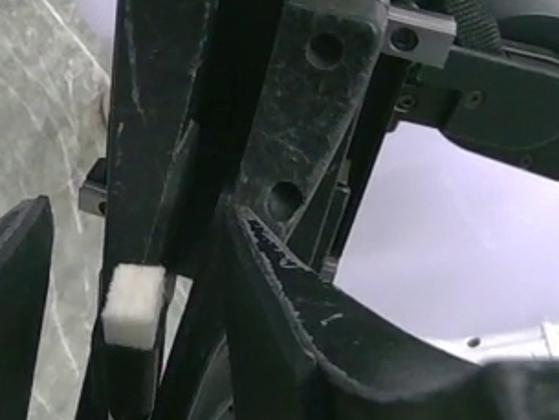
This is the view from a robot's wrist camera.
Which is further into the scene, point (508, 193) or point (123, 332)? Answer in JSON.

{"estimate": "point (508, 193)"}

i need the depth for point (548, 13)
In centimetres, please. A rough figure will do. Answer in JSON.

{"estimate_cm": 23}

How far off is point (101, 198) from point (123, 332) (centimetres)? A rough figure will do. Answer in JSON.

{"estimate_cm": 10}

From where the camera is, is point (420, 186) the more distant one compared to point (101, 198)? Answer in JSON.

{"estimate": true}

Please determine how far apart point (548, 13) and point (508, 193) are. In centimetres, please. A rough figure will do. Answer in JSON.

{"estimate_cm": 46}

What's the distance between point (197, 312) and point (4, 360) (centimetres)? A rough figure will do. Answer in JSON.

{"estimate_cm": 6}

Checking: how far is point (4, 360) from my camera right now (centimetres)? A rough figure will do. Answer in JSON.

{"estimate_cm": 10}

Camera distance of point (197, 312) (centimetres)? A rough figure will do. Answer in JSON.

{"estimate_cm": 15}

